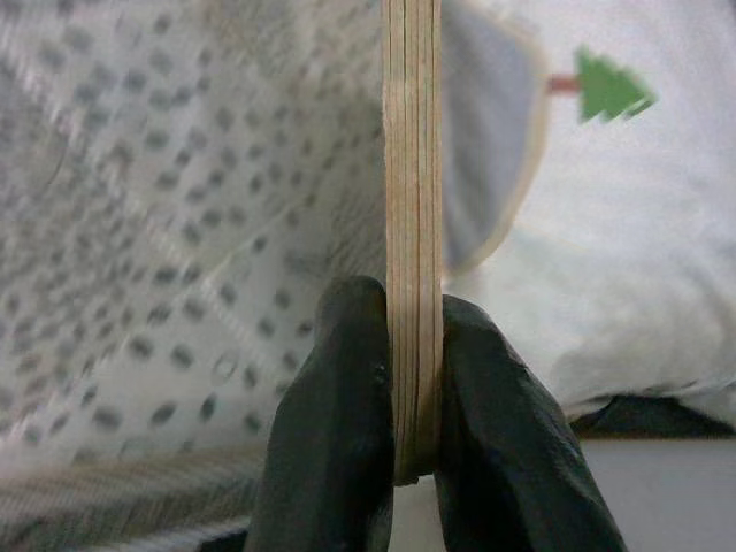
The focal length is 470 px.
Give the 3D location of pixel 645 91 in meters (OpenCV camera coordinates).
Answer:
(0.145, -0.095, 0.246)

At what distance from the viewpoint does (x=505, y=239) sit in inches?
9.59

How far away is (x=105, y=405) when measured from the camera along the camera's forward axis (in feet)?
0.464

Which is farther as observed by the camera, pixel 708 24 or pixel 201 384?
pixel 708 24

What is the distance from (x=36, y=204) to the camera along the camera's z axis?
140 millimetres

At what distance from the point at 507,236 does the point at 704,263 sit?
0.106 meters

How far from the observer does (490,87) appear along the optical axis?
262 mm

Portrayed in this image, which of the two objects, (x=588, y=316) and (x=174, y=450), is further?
(x=588, y=316)

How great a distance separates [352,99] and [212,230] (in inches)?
5.04

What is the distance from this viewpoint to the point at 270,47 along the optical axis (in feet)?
0.737

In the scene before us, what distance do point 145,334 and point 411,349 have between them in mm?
113

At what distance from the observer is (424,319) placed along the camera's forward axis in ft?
0.244

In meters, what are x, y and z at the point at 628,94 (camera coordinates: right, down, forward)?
(0.135, -0.092, 0.244)

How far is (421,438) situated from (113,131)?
0.482ft

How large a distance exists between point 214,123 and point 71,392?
111 millimetres

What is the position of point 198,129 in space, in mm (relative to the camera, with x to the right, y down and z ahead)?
(-67, -56, 183)

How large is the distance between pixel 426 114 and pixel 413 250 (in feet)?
0.079

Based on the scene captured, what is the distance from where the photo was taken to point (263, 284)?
18.9 centimetres

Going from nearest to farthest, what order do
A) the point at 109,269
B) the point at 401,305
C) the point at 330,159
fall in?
the point at 401,305, the point at 109,269, the point at 330,159

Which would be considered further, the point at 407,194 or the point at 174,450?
the point at 174,450

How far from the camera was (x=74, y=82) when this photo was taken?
0.154 m

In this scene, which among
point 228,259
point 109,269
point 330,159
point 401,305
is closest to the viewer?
point 401,305

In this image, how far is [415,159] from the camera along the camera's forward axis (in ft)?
0.264
